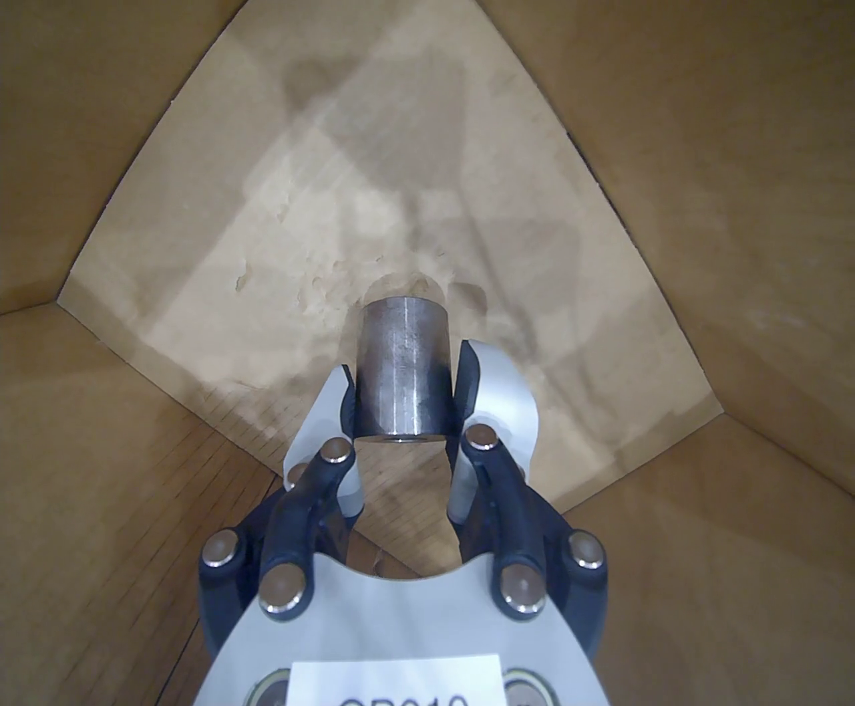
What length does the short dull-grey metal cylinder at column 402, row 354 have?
4.8 centimetres

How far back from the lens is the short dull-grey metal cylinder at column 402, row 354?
10.8 centimetres

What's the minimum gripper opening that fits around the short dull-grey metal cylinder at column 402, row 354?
3.3 centimetres

